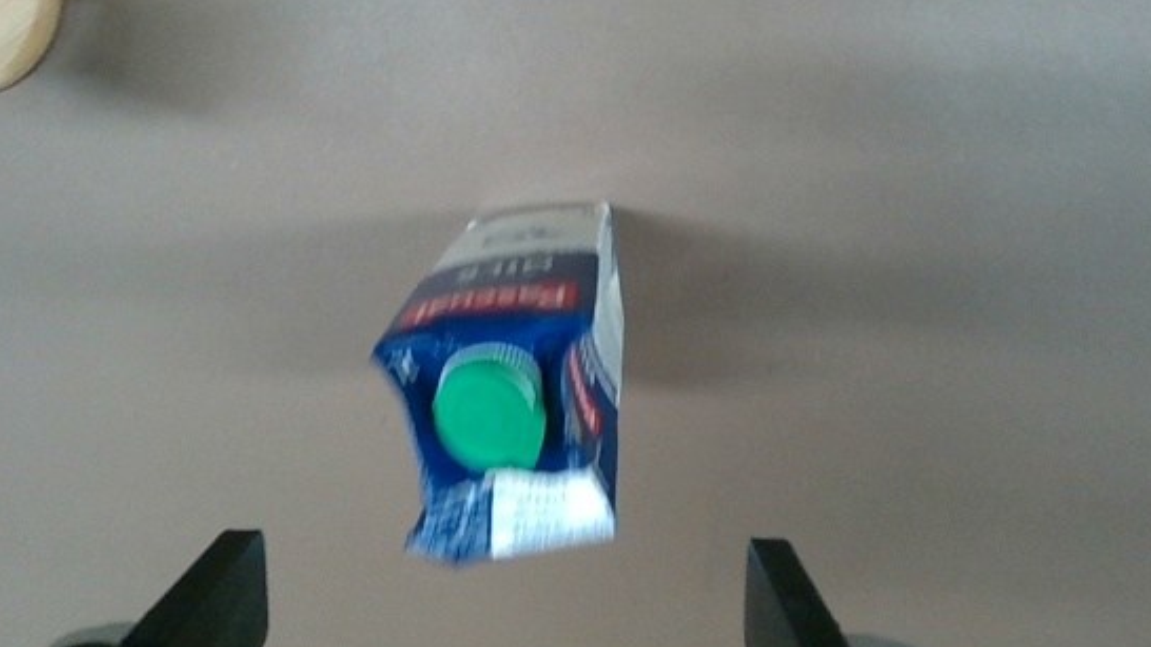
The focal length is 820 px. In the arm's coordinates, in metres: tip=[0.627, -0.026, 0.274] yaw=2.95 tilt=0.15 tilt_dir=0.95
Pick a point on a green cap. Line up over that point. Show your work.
Green cap: pixel (490, 397)
Going straight down, the gripper lands at: (538, 438)
Offset right in the picture ≈ -0.013 m
Offset up in the picture ≈ 0.012 m
Picture right, in the arm's axes = (cos(yaw), sin(yaw)) = (cos(2.95), sin(2.95)) = (-0.982, 0.190)
Picture up, in the arm's axes = (-sin(yaw), cos(yaw)) = (-0.190, -0.982)
Move = offset right × picture right + offset up × picture up = -0.013 × (-0.982, 0.190) + 0.012 × (-0.190, -0.982) = (0.010, -0.014) m
New position = tip + move = (0.627, -0.026) + (0.010, -0.014) = (0.637, -0.040) m
Length of the move = √(0.010² + (-0.014)²) = 0.017 m
Lined up to begin with (within 0.02 m)? 0.017 < 0.02, so yes
